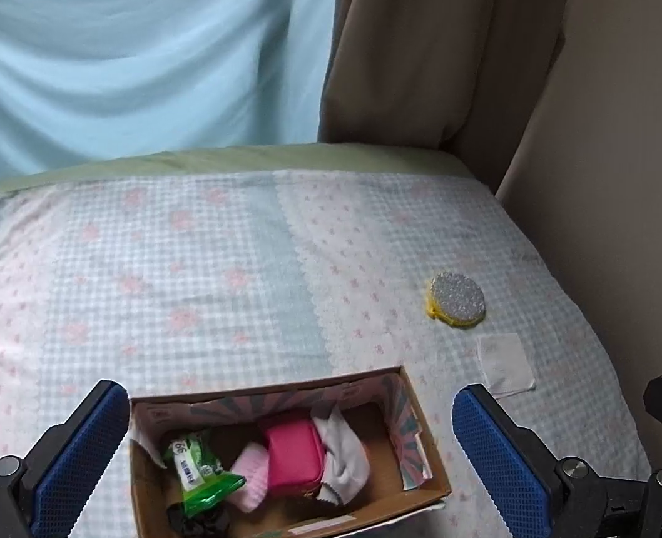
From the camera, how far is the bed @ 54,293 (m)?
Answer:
0.510
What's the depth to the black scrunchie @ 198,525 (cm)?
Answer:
32.5
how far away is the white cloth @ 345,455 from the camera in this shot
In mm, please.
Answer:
395
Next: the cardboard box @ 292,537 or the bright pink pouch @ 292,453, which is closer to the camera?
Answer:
cardboard box
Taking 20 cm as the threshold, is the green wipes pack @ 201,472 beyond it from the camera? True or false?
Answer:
True.
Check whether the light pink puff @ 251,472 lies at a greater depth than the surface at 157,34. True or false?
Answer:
False.
